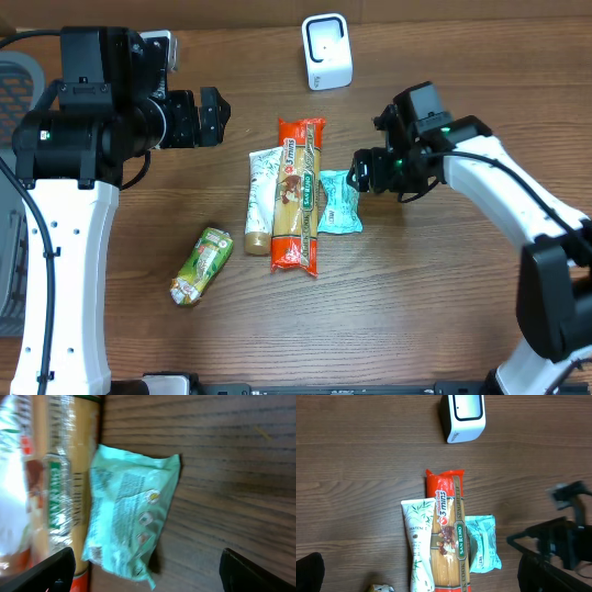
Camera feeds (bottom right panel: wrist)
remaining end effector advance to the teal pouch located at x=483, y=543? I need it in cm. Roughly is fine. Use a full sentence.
In the gripper's forward direction, the gap from the tips to the teal pouch located at x=483, y=543 measures 25 cm.
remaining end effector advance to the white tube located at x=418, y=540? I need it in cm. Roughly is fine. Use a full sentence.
In the gripper's forward direction, the gap from the tips to the white tube located at x=418, y=540 measures 21 cm.
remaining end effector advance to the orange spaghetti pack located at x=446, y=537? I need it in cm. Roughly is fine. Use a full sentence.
In the gripper's forward direction, the gap from the tips to the orange spaghetti pack located at x=446, y=537 measures 24 cm.
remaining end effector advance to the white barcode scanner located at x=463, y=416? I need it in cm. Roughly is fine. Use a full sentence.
In the gripper's forward direction, the gap from the tips to the white barcode scanner located at x=463, y=416 measures 38 cm.
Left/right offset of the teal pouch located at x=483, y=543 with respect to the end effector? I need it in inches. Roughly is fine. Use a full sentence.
The left-right offset of the teal pouch located at x=483, y=543 with respect to the end effector is 6 in right.
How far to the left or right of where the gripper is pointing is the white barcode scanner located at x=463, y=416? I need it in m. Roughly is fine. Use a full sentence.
In the left-right direction, the white barcode scanner located at x=463, y=416 is displaced from the claw by 0.10 m right.
